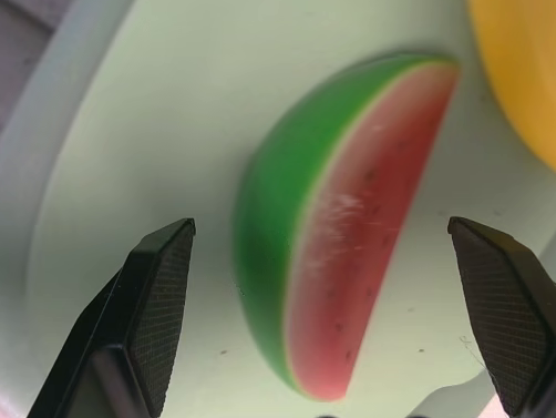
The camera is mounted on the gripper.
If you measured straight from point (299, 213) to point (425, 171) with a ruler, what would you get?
0.071 m
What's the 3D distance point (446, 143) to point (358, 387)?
0.111 m
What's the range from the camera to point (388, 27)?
0.158 m
